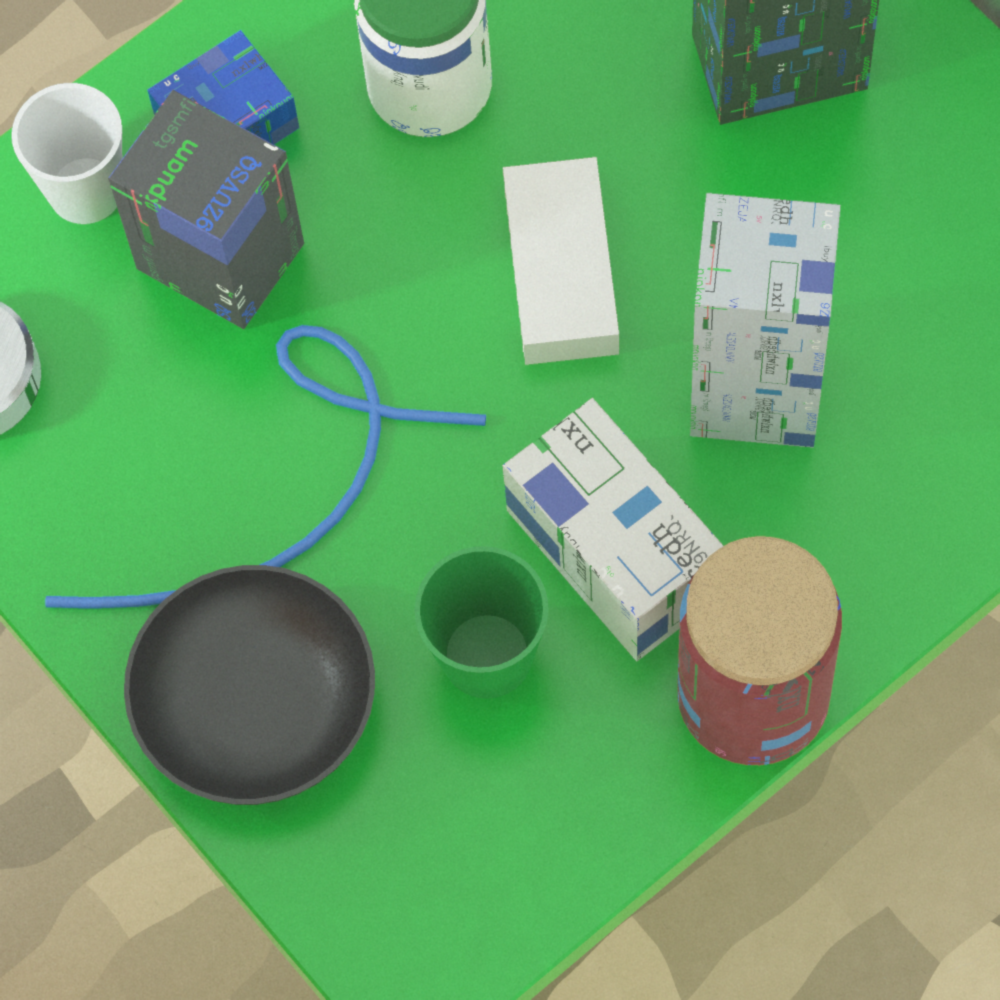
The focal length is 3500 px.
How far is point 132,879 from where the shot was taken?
8.773ft

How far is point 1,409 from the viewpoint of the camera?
6.735ft

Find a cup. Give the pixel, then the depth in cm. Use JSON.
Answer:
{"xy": [71, 149], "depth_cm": 213.2}

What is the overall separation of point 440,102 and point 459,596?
1.019ft

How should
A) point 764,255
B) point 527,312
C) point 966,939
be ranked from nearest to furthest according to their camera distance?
1. point 764,255
2. point 527,312
3. point 966,939

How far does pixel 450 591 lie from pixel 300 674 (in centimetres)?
10.4

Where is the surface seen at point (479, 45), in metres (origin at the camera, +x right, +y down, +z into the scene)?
(-0.012, -0.269, 2.073)

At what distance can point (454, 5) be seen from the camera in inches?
80.07

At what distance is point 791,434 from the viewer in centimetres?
204.4

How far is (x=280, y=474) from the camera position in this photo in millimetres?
2066

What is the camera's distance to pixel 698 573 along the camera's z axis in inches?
73.67

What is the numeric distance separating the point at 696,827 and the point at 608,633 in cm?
12.6

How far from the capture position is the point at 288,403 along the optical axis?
2082 mm

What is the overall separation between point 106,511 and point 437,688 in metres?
0.226

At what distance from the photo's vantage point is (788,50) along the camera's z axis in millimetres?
2071

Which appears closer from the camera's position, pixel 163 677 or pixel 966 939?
pixel 163 677

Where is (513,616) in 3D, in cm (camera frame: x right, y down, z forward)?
(0.8, 6.7, 201.4)

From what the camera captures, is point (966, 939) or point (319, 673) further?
point (966, 939)
